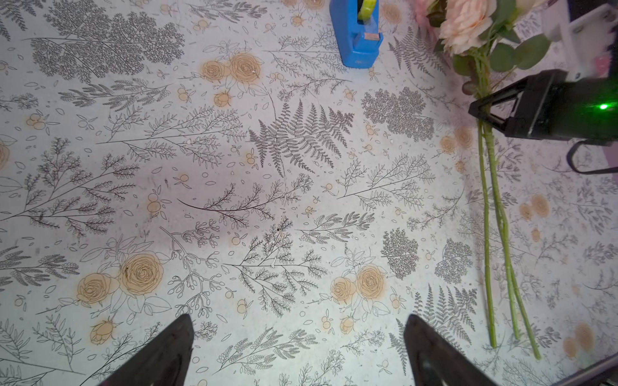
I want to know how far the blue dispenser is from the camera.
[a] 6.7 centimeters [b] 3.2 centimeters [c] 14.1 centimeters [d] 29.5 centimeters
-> d
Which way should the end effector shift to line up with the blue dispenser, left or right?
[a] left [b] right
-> b
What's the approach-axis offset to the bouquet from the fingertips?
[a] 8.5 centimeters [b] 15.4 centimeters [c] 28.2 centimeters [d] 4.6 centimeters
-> c
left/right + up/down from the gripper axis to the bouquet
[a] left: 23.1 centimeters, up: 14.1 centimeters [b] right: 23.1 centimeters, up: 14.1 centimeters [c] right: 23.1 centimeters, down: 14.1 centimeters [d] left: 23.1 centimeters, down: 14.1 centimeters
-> b
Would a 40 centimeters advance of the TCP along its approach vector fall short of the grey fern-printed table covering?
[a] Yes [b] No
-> b
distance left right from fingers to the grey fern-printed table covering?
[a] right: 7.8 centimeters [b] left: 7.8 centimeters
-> b
